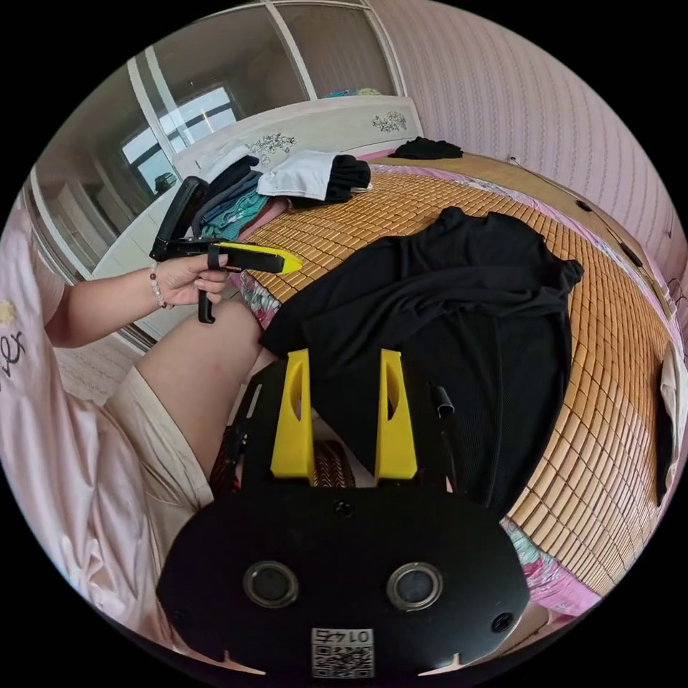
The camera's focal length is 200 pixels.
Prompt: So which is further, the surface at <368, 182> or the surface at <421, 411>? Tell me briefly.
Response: It's the surface at <368, 182>.

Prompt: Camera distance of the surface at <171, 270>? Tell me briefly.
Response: 18.6 centimeters.

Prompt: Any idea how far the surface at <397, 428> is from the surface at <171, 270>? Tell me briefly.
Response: Around 29.7 centimeters.

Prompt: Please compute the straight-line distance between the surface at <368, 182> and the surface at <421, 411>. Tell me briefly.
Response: About 69.9 centimeters.

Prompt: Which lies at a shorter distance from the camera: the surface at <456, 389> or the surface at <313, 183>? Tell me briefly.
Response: The surface at <456, 389> is nearer the lens.

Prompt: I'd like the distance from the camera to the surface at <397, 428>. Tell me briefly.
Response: Its depth is about 7.1 centimeters.

